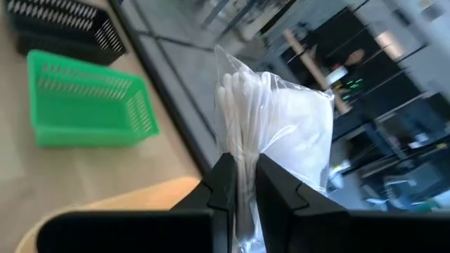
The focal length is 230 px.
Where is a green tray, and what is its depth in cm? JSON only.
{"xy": [91, 106], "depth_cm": 35.4}
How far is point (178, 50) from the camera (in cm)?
244.8
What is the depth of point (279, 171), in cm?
8.5
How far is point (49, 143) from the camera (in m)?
0.271
